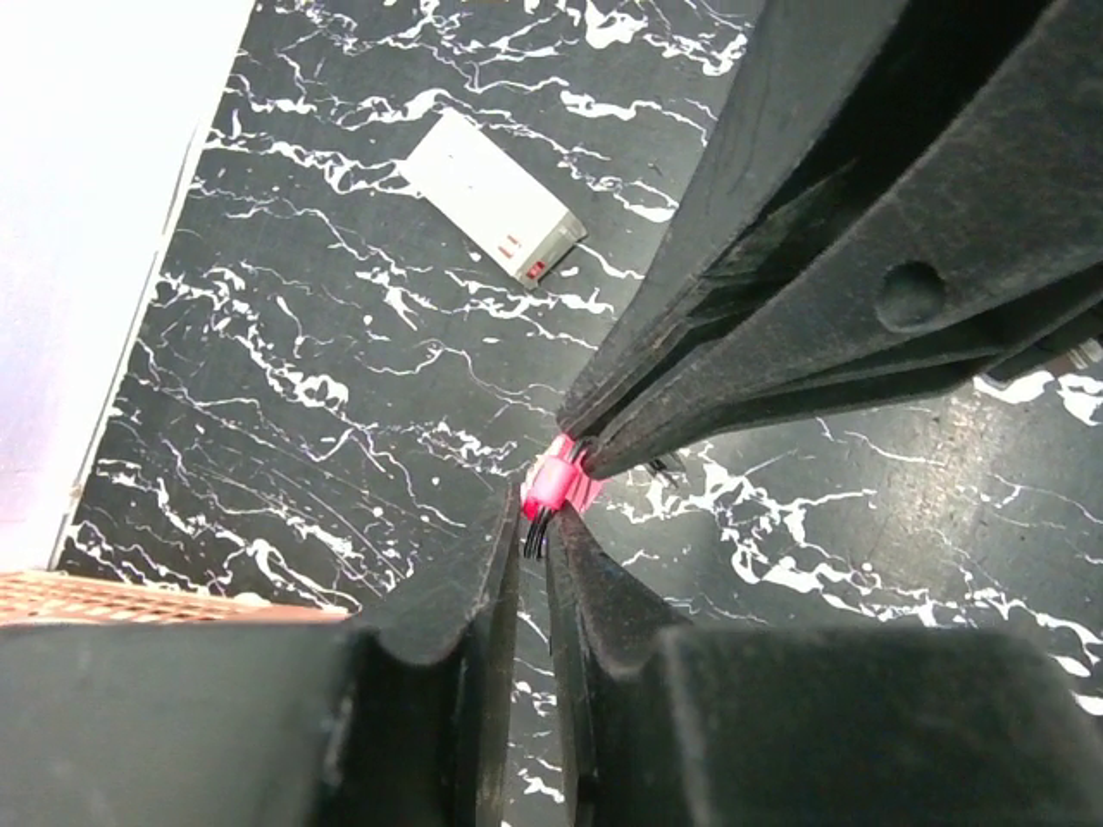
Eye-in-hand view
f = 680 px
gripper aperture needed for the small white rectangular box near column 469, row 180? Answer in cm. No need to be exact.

5 centimetres

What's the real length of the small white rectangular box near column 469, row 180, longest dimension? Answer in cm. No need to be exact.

12 centimetres

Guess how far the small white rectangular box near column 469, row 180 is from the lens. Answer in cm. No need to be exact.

43 centimetres

